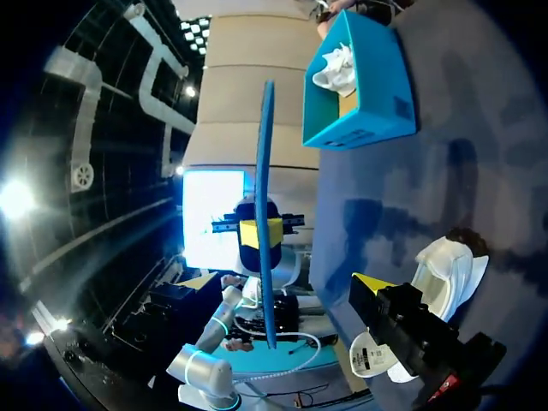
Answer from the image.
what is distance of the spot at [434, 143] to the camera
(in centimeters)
21.8 cm.
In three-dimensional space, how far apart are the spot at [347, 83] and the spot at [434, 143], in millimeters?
323 mm.
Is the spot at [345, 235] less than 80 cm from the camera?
Yes.
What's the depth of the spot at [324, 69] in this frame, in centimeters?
43.3 cm.
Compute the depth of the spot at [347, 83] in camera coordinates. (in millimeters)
404 mm.
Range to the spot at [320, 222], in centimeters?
81.0 cm.
